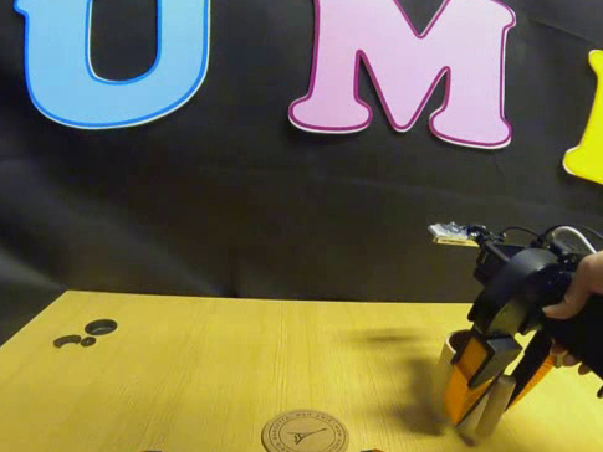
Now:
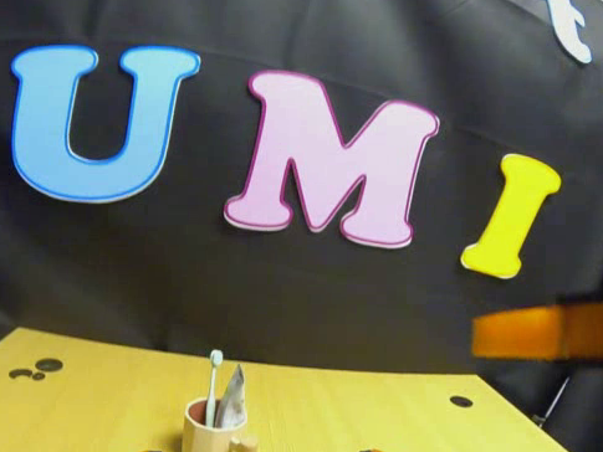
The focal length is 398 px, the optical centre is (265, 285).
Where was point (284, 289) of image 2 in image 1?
[373, 210]
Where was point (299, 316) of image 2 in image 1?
[393, 241]
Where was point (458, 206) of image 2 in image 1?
[552, 105]
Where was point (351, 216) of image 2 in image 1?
[440, 113]
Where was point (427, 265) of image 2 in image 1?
[528, 171]
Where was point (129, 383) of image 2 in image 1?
[199, 337]
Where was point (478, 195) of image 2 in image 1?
[570, 92]
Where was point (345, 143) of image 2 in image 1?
[418, 32]
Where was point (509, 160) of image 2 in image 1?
[595, 56]
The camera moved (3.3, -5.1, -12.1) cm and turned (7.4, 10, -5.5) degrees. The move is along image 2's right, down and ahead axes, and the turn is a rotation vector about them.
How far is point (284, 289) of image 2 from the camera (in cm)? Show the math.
Match in image 1: (373, 210)
Lens distortion: too large to triangulate
Depth by eye: about 73.6 cm
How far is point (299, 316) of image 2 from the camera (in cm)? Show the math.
Match in image 1: (393, 241)
Lens distortion: too large to triangulate
Depth by eye: about 76.2 cm
